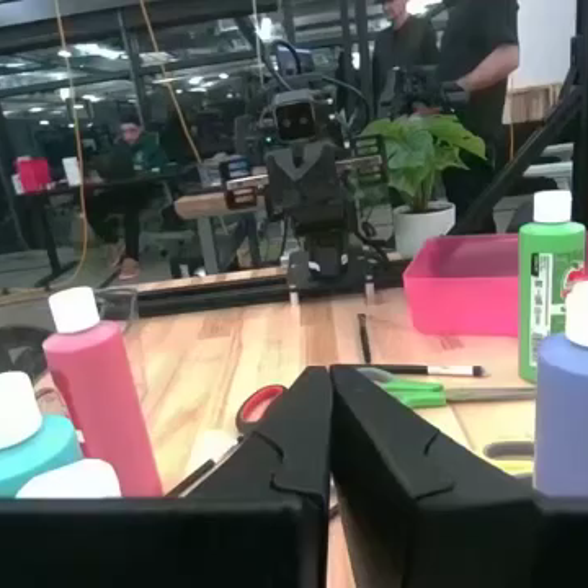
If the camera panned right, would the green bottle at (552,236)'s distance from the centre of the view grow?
No
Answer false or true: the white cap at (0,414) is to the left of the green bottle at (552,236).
True
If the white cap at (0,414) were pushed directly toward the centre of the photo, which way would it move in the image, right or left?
Right
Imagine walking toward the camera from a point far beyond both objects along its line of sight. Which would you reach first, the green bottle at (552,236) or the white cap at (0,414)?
The green bottle
